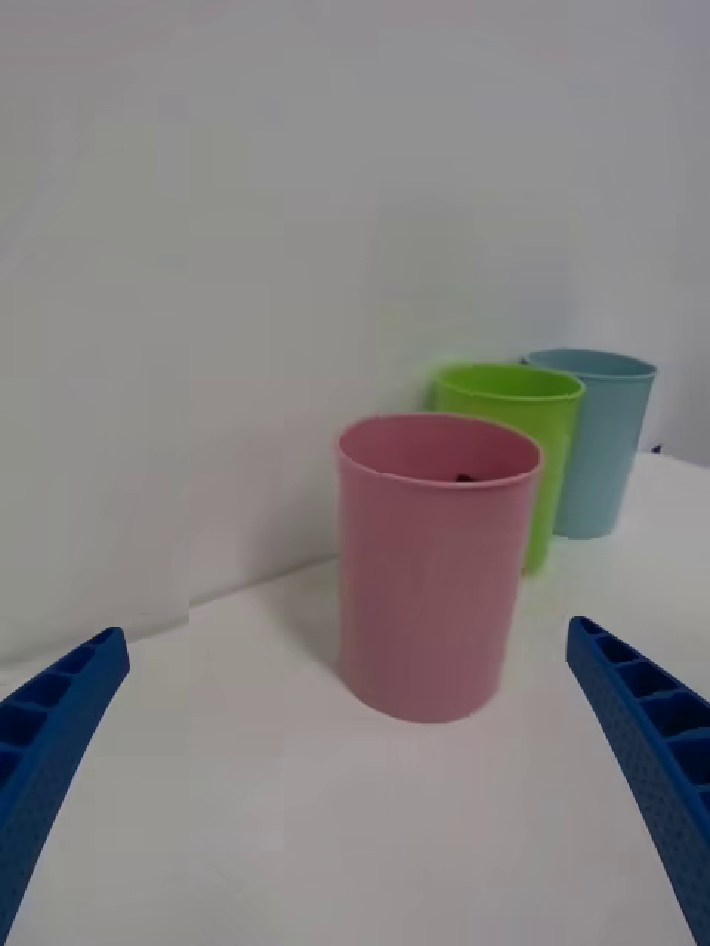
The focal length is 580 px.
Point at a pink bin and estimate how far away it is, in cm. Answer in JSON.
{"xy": [429, 586], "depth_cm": 43.2}
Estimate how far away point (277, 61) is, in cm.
49.2
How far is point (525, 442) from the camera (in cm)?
48.2
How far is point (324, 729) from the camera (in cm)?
48.1
